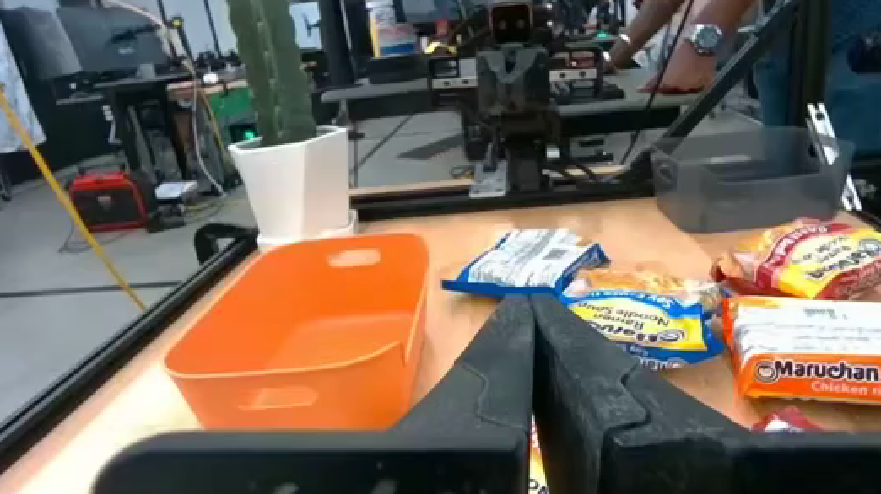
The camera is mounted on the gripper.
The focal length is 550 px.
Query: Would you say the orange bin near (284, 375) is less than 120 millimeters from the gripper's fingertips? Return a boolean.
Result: False
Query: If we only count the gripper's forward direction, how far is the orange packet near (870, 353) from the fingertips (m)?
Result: Approx. 0.172 meters
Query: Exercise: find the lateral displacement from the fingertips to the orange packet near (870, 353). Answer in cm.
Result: Right 20.9 centimeters
